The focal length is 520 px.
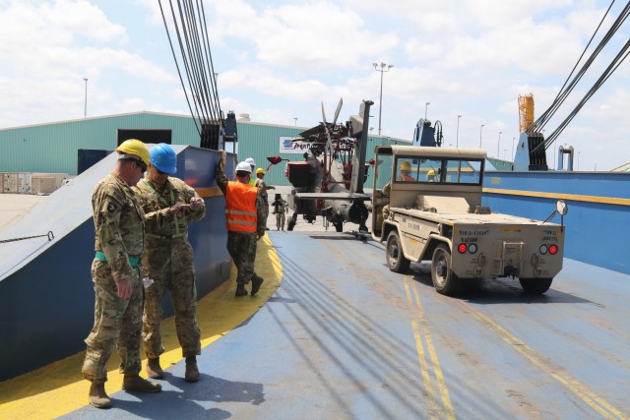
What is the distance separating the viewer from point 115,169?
381 centimetres

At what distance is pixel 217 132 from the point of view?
37.3 ft

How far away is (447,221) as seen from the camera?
25.3 ft

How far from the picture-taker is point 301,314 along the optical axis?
662 centimetres

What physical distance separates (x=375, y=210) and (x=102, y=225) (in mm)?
7738

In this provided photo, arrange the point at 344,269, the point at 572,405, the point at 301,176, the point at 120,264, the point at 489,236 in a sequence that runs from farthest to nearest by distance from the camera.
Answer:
the point at 301,176 > the point at 344,269 > the point at 489,236 > the point at 572,405 > the point at 120,264

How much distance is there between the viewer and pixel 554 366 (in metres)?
5.07

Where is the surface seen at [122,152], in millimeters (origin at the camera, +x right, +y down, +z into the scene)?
(-1400, -415, 3750)

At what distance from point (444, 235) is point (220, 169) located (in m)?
3.52

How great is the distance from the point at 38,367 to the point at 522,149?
58.7ft

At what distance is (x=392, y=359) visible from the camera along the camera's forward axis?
16.7 feet

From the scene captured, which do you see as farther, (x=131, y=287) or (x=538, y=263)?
(x=538, y=263)

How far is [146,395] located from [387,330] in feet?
9.80

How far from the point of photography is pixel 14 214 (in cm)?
2297

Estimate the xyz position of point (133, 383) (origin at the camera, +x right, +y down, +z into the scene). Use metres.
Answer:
(-1.41, 1.35, 4.00)

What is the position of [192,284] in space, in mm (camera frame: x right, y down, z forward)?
(-1034, 631, 4348)

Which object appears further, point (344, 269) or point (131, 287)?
point (344, 269)

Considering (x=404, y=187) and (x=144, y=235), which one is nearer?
(x=144, y=235)

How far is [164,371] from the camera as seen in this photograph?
4.51 metres

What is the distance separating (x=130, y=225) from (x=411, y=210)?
6.33 meters

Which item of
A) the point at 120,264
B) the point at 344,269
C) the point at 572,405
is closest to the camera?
the point at 120,264

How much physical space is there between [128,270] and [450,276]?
5369mm

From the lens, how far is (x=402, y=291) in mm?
8195
